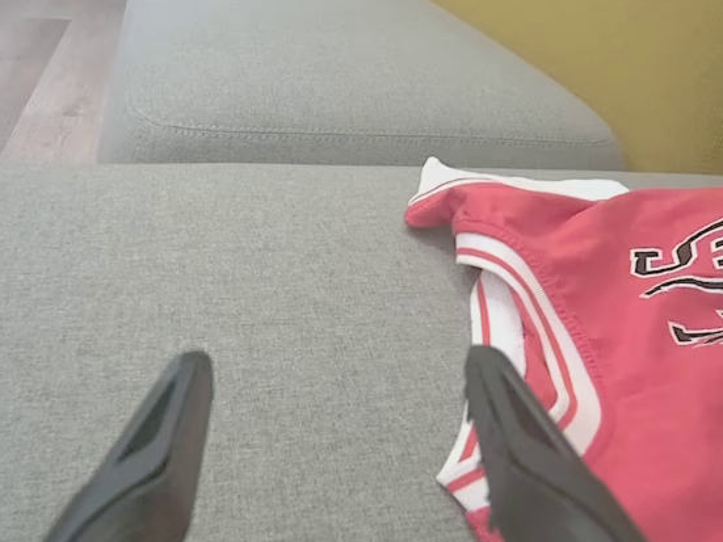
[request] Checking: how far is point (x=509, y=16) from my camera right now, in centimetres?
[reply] 106.8
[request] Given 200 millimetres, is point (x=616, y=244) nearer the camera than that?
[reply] Nope.
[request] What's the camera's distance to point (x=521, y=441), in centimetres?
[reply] 8.3
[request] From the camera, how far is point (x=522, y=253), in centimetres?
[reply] 29.3
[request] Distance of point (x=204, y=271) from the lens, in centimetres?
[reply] 30.2
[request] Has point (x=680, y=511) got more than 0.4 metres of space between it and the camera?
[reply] Nope.
